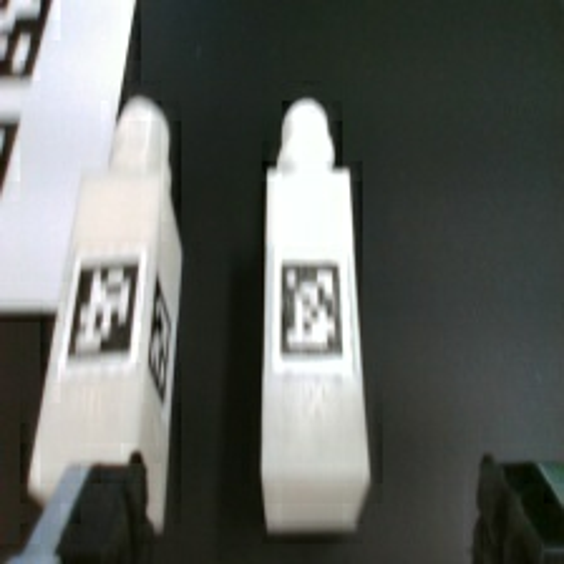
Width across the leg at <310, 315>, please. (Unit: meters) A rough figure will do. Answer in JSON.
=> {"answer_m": 0.03}
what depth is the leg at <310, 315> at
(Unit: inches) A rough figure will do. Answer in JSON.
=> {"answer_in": 5}
